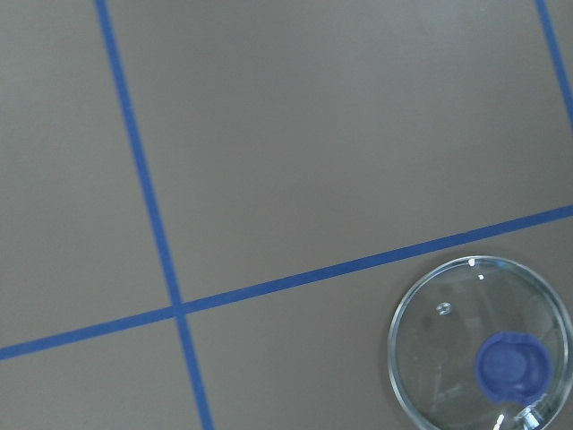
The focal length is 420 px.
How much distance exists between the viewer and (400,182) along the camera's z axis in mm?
381

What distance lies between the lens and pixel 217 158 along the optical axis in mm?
372

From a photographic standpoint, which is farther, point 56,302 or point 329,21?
point 329,21

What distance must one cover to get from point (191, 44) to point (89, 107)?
4.17 inches

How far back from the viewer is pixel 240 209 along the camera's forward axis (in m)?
0.37

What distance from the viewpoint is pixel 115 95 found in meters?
0.37

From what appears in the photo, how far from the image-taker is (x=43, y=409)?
0.35 m

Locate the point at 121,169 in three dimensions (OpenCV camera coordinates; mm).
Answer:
(-146, -41, 366)

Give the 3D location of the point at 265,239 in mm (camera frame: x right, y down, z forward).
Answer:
(-19, 20, 372)

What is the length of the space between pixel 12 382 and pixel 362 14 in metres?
0.45

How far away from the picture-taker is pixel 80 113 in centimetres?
36.6

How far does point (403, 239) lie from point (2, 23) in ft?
1.33

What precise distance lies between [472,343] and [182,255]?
0.27 meters

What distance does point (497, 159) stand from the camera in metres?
0.39

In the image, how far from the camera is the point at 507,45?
0.39 meters

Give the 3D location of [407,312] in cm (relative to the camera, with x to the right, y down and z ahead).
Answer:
(11.0, 8.6, 37.6)

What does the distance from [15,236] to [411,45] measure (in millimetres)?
394

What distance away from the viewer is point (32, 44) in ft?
1.20

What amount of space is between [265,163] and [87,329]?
0.696 ft
